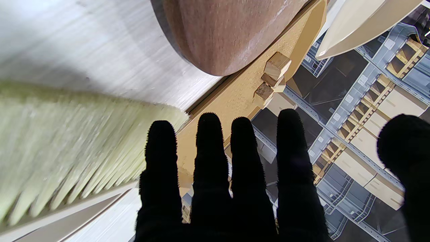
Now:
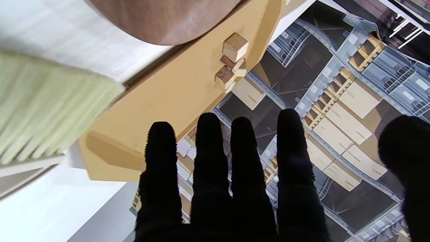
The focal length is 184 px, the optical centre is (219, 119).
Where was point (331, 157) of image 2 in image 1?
[372, 171]
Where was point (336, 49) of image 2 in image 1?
[371, 55]
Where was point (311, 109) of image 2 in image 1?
[347, 119]
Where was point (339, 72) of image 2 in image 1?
[376, 80]
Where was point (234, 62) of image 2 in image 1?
[276, 80]
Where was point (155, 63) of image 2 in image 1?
[211, 89]
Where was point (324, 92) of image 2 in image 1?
[360, 102]
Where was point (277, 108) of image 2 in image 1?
[311, 120]
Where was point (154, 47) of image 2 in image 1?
[213, 76]
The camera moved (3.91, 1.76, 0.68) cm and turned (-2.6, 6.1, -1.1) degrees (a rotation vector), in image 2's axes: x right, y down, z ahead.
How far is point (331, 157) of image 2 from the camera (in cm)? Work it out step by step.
In image 1: (372, 171)
Lens distortion: small
With the camera's turn undone = (372, 171) rotated by (2.6, -6.1, 1.1) degrees = (339, 161)
Shift in x = 339 - 331 = 8 px, too small to triangulate
Depth by eye ~ 63.9 cm
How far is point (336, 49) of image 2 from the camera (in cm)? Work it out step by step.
In image 1: (371, 55)
Lens distortion: small
With the camera's turn undone = (371, 55) rotated by (2.6, -6.1, 1.1) degrees = (344, 53)
Shift in x = 344 - 336 = 8 px, too small to triangulate
Depth by eye ~ 68.4 cm
